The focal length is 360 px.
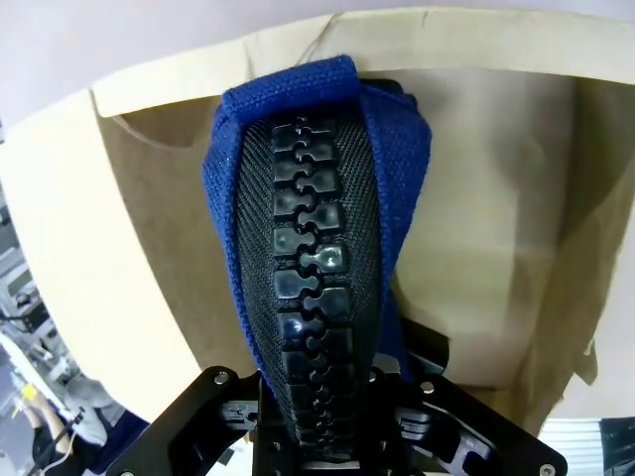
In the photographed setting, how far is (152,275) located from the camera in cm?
15.4

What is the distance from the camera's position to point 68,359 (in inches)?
62.92

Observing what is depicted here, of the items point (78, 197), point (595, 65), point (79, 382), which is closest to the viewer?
point (595, 65)

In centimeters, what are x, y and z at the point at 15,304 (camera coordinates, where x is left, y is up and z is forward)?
(145.3, -28.4, 128.3)

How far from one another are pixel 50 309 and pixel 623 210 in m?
0.381

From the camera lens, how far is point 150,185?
149 mm

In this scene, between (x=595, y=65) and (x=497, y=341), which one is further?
(x=497, y=341)

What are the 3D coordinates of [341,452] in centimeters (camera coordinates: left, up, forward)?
(-0.6, -5.0, 7.8)

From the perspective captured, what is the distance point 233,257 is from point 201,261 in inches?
4.90

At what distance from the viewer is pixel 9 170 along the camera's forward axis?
17.3 centimetres

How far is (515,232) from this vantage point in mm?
174

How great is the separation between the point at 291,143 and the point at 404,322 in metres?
0.184

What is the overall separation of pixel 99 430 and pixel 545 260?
8.671 ft

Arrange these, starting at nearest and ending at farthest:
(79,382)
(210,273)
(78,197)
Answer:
(78,197) → (210,273) → (79,382)

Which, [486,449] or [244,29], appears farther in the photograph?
[244,29]

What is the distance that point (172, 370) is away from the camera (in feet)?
0.648

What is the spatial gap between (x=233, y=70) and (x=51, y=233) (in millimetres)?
170

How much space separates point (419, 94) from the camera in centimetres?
15.4

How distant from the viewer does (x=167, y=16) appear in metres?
0.170

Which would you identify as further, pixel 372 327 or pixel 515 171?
pixel 515 171

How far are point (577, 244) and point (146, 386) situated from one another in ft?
0.907

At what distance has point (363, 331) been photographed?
0.226 ft

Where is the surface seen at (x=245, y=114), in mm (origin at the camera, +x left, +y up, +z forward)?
(15, 28, 72)
